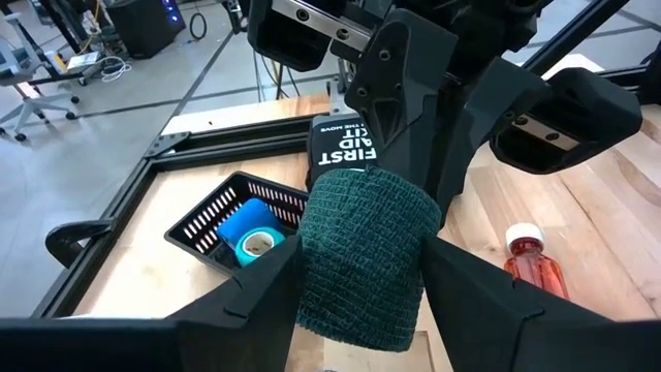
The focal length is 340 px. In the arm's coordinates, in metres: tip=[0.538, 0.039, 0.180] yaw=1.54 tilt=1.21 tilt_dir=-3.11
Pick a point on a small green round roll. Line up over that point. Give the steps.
Small green round roll: pixel (360, 257)
Where the gripper would land: (364, 247)
Offset right in the image ≈ -0.002 m
Offset up in the image ≈ -0.009 m
Image right, in the arm's axes = (cos(yaw), sin(yaw)) = (cos(1.54), sin(1.54)) = (0.031, 1.000)
Image up, in the arm's axes = (-sin(yaw), cos(yaw)) = (-1.000, 0.031)
Move = offset right × image right + offset up × image up = -0.002 × (0.031, 1.000) + (-0.009) × (-1.000, 0.031) = (0.009, -0.002) m
Goal = tip + move = (0.538, 0.039) + (0.009, -0.002) = (0.547, 0.037) m
Distance to move = √(0.009² + (-0.002)²) = 0.009 m
Already lined up (within 0.02 m)? 0.009 < 0.02, so yes
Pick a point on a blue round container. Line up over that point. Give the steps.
Blue round container: pixel (244, 217)
Where the gripper would land: (364, 247)
Offset right in the image ≈ -0.129 m
Offset up in the image ≈ 0.169 m
Image right, in the arm's axes = (cos(yaw), sin(yaw)) = (cos(1.54), sin(1.54)) = (0.031, 1.000)
Image up, in the arm's axes = (-sin(yaw), cos(yaw)) = (-1.000, 0.031)
Move = offset right × image right + offset up × image up = -0.129 × (0.031, 1.000) + 0.169 × (-1.000, 0.031) = (-0.173, -0.124) m
Goal = tip + move = (0.538, 0.039) + (-0.173, -0.124) = (0.365, -0.085) m
Distance to move = √((-0.173)² + (-0.124)²) = 0.213 m
Already lined up (within 0.02 m)? 0.213 ≥ 0.02, so no
